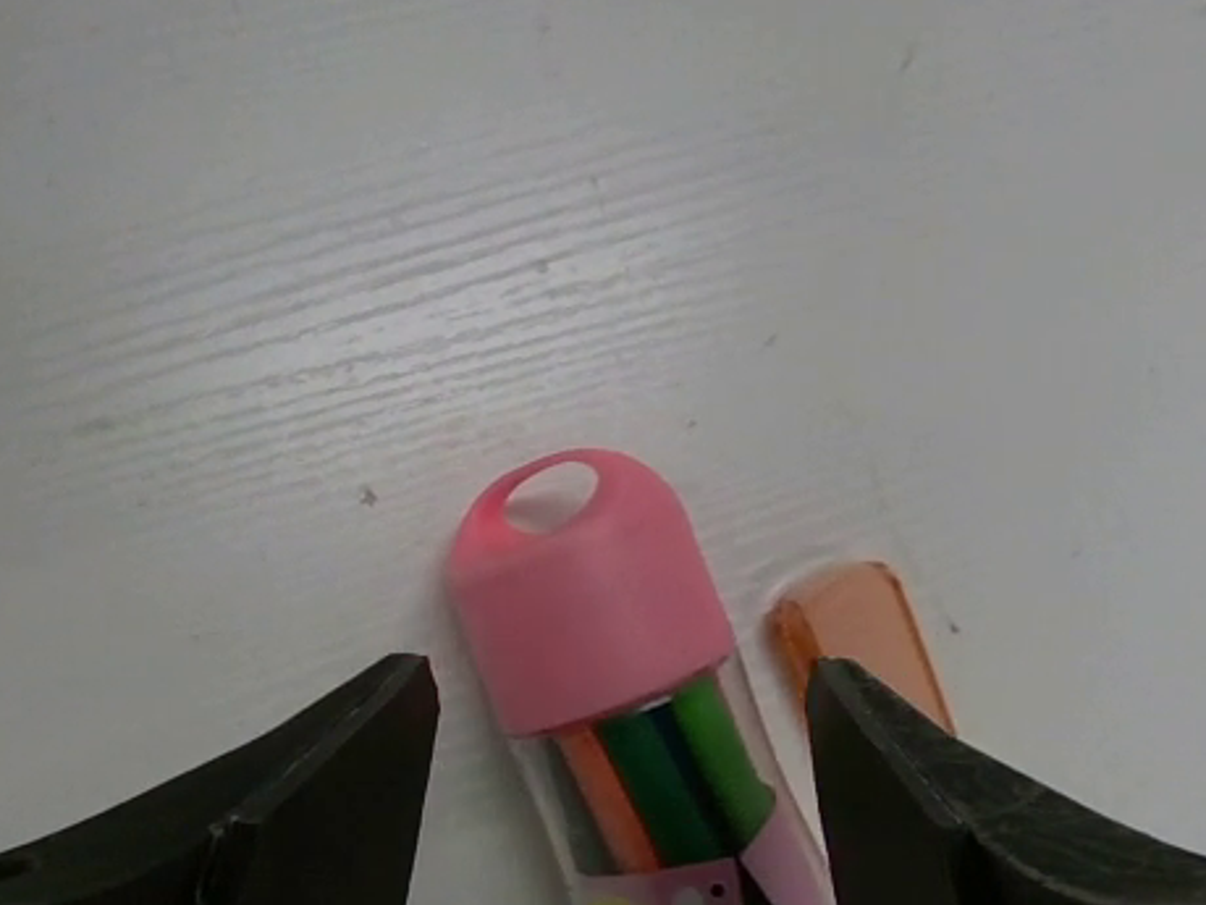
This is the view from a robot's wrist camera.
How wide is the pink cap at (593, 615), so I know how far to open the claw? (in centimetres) 4cm.
